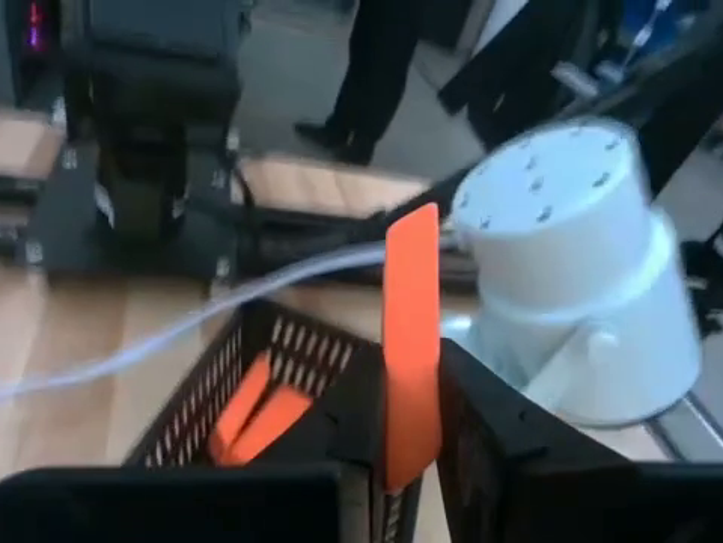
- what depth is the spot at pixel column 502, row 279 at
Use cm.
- I'd estimate 26 centimetres.
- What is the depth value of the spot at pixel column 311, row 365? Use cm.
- The spot at pixel column 311, row 365 sits about 27 centimetres away.
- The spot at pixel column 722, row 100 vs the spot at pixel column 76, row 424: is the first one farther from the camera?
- yes
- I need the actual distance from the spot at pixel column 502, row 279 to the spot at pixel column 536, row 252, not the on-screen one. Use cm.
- 3 centimetres
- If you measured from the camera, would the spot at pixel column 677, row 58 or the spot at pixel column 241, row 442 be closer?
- The spot at pixel column 241, row 442 is nearer.
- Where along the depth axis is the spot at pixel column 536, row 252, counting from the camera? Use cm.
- It's about 24 centimetres away.
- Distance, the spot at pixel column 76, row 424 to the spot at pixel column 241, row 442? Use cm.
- Roughly 8 centimetres in a straight line.
